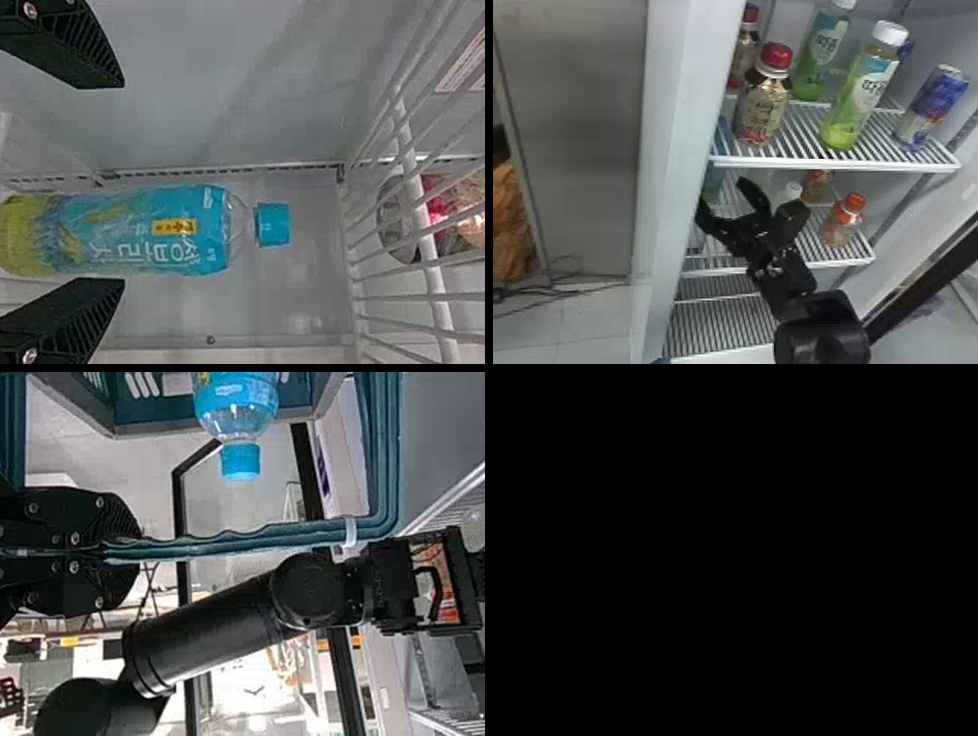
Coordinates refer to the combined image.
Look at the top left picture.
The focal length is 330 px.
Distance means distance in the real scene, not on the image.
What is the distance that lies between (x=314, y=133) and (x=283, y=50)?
0.117 meters

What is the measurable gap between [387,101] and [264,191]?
0.636ft

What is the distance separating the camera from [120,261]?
0.723ft

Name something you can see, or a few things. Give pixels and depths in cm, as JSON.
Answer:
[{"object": "blue-capped bottle", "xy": [140, 229], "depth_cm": 21.5}]

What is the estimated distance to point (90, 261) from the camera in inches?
8.70

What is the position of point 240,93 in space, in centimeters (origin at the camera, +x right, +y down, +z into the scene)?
(-0.2, -6.6, 24.5)

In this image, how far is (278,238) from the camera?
230mm

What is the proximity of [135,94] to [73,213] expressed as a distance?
0.311ft

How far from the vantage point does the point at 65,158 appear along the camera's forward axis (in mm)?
327

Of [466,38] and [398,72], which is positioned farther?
[398,72]

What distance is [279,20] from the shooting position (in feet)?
0.592

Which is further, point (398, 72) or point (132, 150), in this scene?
point (132, 150)

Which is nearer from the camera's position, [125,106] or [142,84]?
[142,84]

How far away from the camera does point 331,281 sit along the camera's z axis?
0.369 m

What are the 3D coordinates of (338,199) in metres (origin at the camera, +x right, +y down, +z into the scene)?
(0.105, 0.019, 0.360)

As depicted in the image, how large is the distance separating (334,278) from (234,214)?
20.0cm

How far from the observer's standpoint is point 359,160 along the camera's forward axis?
31.1cm

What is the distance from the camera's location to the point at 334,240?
381 mm
